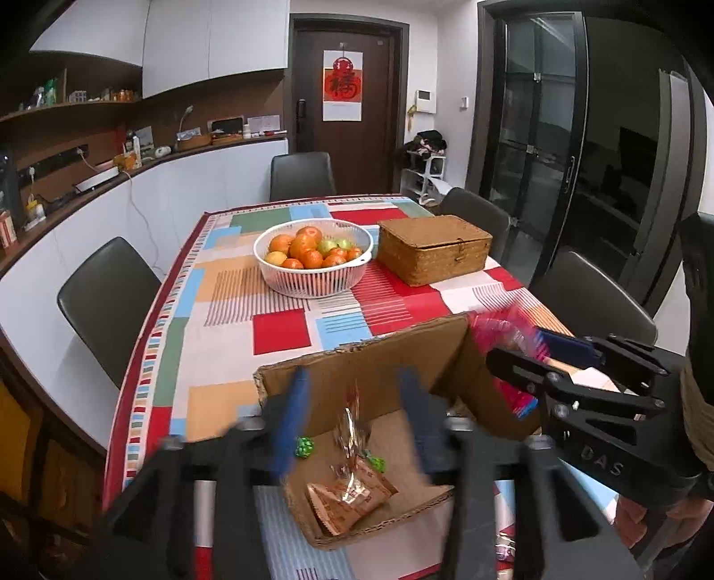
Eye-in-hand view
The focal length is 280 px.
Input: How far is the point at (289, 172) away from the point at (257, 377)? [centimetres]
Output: 156.3
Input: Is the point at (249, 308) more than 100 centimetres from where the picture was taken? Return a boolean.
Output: False
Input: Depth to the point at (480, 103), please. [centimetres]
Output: 135.9
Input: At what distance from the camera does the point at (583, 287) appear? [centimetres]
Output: 52.5
